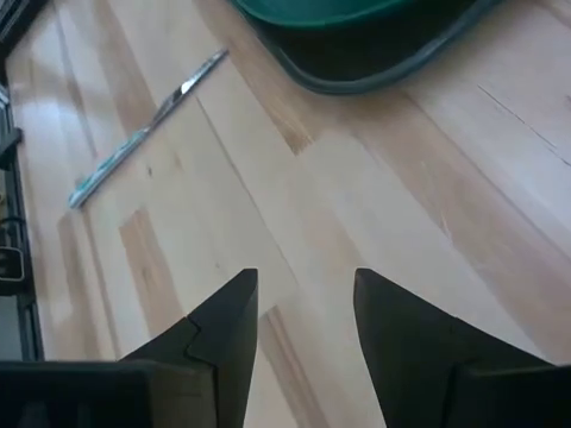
The distance from the camera to pixel [83, 89] is eighteen inches.
The nearer to the camera, of pixel [293, 378] and pixel [12, 168], is pixel [293, 378].
Of pixel [46, 200] and pixel [415, 131], the one with the larger depth is pixel [46, 200].
